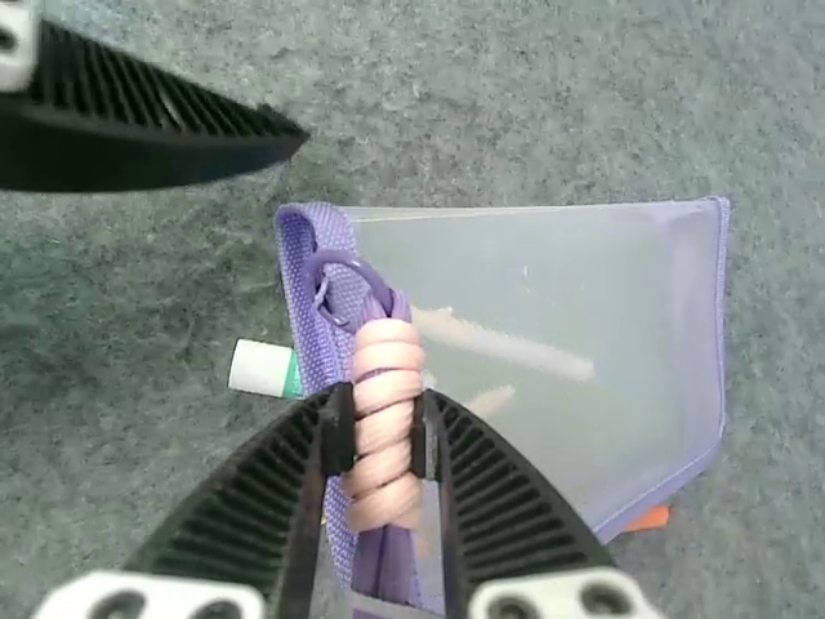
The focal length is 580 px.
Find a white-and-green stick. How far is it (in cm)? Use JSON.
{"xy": [264, 368], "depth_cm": 22.2}
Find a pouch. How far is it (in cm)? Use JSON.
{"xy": [554, 323], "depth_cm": 26.2}
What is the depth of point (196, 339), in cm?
23.5
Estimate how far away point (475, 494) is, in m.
0.10
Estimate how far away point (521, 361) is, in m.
0.26
